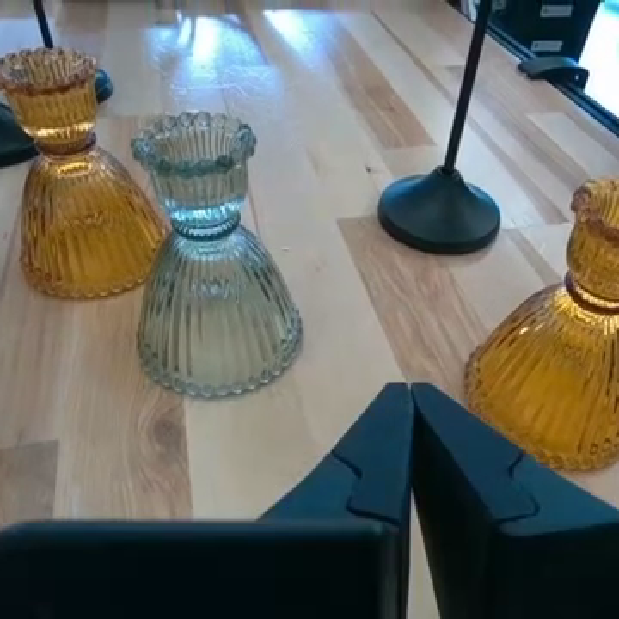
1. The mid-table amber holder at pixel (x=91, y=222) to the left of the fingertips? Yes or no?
Yes
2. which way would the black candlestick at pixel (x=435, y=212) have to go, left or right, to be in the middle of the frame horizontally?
Left
